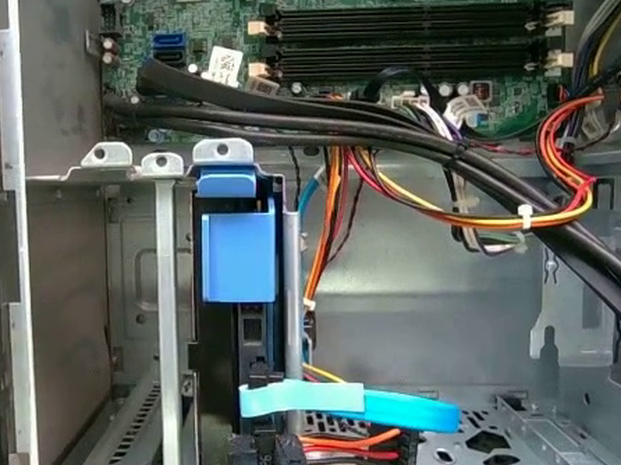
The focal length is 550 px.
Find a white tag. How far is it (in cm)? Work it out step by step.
Location: (226, 60)
Edges: (221, 83), (229, 49)
Apparent size = √((229 - 221)² + (83 - 49)²) = 35 px
Real size ≈ 1.4 cm
Distance = focal length × real size / apparent size = 550 × 1.4 / 35 = 22.0 cm
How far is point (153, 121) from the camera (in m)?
0.24
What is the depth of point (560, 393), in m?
0.30
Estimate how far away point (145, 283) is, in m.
0.32
